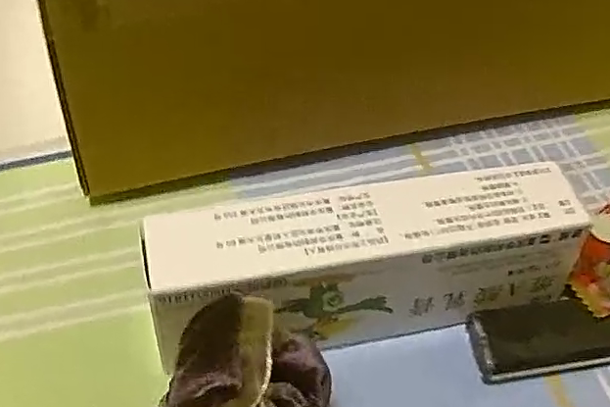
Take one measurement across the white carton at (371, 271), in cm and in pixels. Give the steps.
Physical size: about 4.6 cm
Edge pixels: (359, 183), (381, 339)
Apparent size = sqrt((381 - 359)^2 + (339 - 183)^2) = 158 px
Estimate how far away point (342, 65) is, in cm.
22.5
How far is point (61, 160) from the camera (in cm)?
26.1
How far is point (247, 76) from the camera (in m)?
0.220
